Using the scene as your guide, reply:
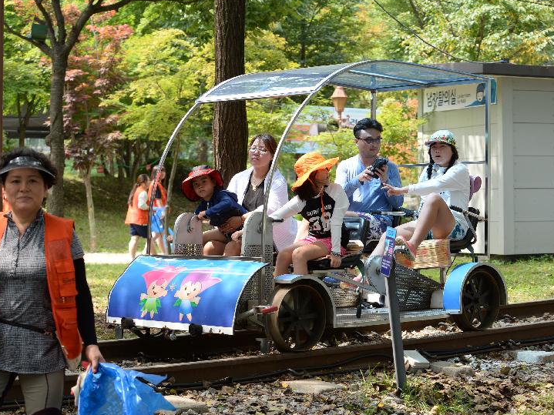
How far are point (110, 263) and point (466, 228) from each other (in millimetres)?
17658

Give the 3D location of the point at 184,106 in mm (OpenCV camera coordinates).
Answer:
(-2682, -2928, 50852)

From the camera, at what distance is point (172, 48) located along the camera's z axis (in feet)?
159

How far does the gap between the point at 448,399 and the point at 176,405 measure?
78.9 inches

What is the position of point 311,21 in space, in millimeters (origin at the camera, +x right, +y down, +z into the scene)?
(1357, -7298, 68562)

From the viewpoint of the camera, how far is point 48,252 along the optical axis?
795 cm

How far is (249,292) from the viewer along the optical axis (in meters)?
14.7

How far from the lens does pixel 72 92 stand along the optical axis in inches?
2050

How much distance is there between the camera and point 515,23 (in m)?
62.1

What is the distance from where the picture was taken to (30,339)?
7955 mm

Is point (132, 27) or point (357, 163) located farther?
point (132, 27)

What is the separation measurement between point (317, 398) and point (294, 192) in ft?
11.5

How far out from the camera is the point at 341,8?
236 ft

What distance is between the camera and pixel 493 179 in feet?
114

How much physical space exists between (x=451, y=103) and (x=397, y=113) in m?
8.58

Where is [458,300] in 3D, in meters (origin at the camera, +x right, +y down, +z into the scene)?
(1.81, 0.93, 17.48)

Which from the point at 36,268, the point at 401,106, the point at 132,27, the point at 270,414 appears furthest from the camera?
the point at 132,27

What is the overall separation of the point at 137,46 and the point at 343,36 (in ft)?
76.1

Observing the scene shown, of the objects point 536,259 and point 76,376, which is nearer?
point 76,376

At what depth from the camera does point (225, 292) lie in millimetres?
14193

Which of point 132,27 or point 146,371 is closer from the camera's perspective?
point 146,371

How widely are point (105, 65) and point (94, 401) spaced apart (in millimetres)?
43032

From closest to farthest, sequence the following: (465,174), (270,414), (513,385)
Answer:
1. (270,414)
2. (513,385)
3. (465,174)
